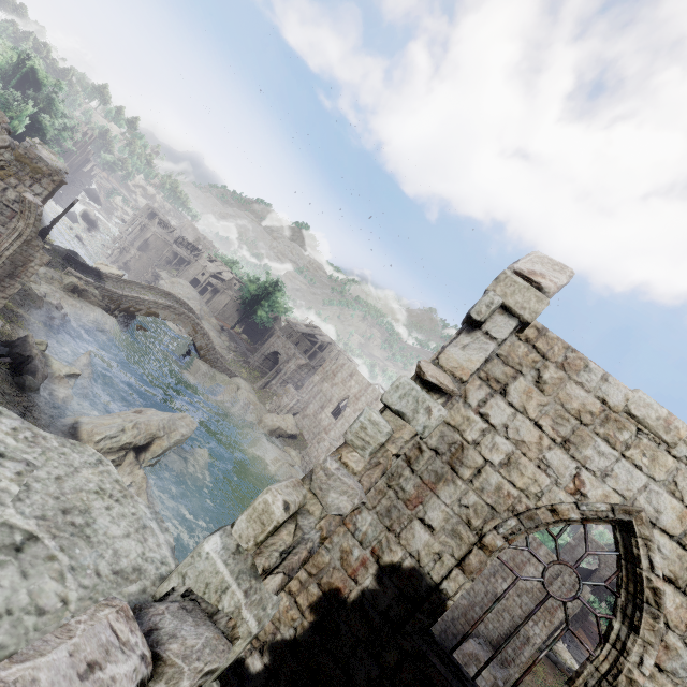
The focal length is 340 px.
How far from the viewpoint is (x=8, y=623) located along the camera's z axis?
4.63 ft

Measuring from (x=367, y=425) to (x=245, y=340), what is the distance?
63.4 m

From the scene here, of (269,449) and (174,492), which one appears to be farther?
(269,449)

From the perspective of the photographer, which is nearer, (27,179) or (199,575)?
(199,575)

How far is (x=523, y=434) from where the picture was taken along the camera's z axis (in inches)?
188

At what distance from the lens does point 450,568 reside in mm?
4574

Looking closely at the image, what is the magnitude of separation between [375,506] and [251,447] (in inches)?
1100

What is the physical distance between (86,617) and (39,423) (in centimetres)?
1699

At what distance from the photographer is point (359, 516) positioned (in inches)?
195

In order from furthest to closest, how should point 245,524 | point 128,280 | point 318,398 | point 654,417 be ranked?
point 318,398 → point 128,280 → point 654,417 → point 245,524

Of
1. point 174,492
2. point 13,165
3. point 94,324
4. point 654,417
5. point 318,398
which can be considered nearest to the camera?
point 654,417

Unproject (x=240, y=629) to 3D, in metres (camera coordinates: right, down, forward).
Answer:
(-0.54, 1.52, 1.82)

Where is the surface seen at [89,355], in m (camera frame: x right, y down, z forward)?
(-15.87, 0.77, 21.47)

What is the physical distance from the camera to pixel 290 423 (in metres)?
36.3

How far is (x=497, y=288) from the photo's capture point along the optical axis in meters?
3.72

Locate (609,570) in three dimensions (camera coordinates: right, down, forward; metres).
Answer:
(32.85, 28.07, 42.47)

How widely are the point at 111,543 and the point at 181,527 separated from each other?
18.6 metres

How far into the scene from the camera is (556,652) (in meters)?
31.2

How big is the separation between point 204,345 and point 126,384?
42.9 ft

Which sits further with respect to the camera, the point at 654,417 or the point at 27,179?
the point at 27,179

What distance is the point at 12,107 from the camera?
3316 centimetres

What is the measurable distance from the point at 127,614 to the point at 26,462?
1285 mm

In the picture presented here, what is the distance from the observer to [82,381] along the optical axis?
19.9 m
